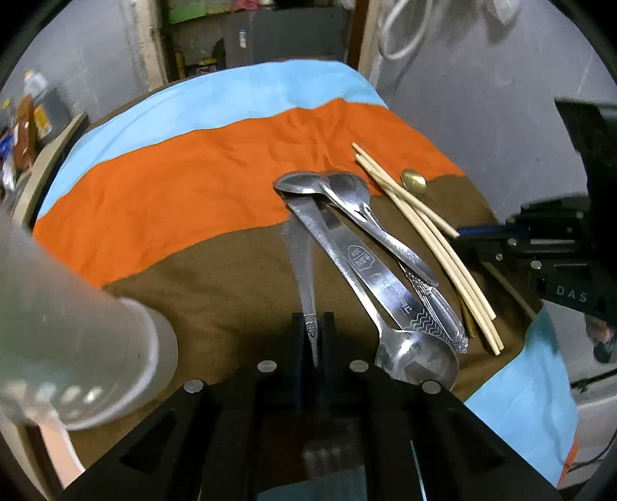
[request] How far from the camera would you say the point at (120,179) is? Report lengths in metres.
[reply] It's about 0.162 m away.
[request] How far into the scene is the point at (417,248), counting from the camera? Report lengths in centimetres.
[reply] Approximately 14.8 cm.
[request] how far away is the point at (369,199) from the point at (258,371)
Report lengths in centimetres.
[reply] The distance is about 12.8 cm.
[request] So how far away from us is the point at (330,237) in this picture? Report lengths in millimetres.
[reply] Depth: 146 mm.
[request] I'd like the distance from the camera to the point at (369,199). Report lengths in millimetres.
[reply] 156 mm from the camera.
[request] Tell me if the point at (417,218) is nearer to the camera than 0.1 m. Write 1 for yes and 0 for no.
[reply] 0
